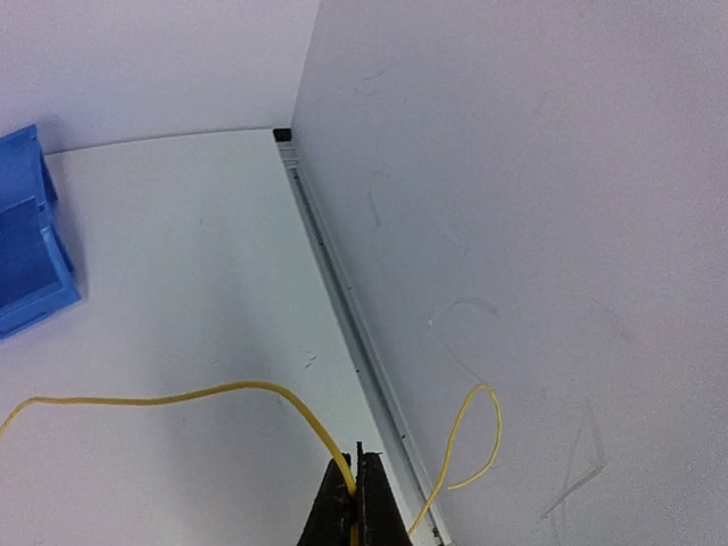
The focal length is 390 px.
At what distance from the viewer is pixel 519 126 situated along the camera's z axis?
23.4cm

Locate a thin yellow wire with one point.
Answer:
[172, 398]

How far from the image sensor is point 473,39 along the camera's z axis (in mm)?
250

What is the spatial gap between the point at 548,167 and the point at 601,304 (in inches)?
3.55

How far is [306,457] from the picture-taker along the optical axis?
14.27 inches

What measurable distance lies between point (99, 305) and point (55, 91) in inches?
13.23

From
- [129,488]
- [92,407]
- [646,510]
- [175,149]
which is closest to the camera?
[646,510]

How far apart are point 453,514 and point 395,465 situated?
0.089 metres

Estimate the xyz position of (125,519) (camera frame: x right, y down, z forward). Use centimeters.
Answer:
(-21.8, 23.2, 27.5)

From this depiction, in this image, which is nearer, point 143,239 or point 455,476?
point 455,476

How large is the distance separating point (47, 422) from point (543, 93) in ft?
1.701

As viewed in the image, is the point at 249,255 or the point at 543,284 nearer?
the point at 543,284

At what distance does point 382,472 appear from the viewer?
0.080 meters

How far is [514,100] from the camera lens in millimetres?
232

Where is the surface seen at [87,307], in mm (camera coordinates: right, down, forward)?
(-311, 39, 378)

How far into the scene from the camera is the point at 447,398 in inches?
14.09

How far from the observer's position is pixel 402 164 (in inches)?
14.53

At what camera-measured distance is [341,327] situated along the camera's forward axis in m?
0.462
